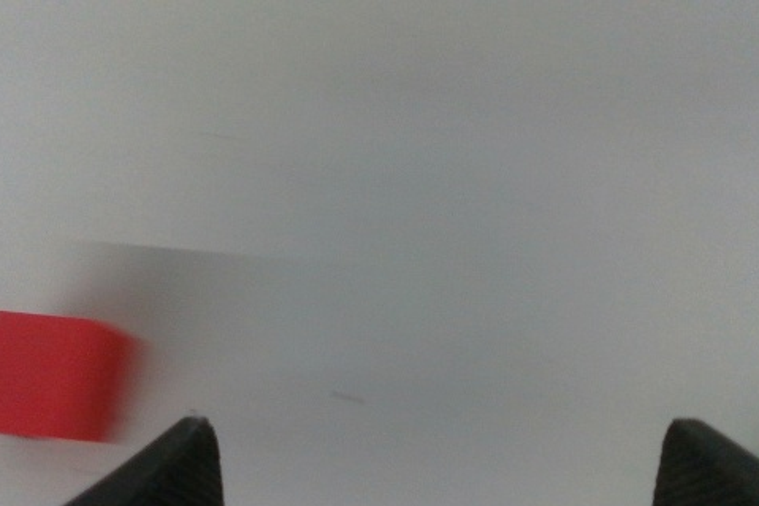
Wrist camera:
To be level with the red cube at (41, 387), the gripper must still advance 15 centimetres.
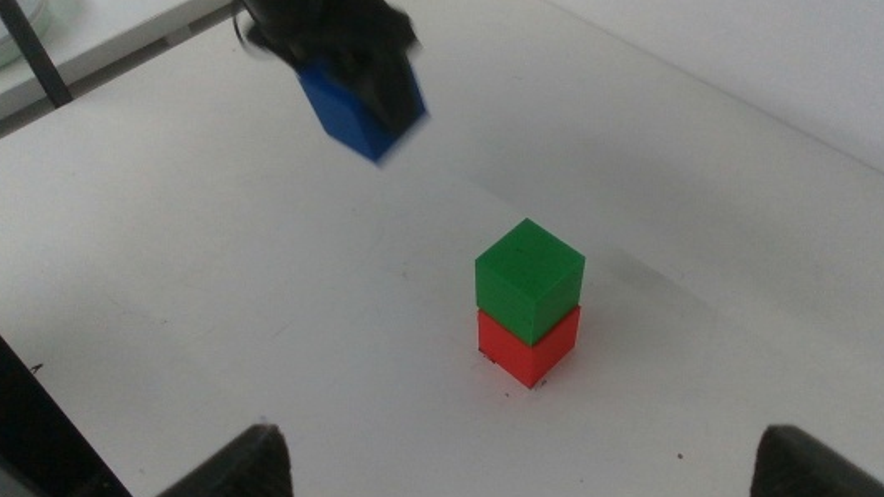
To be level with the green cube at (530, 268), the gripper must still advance 33 centimetres.
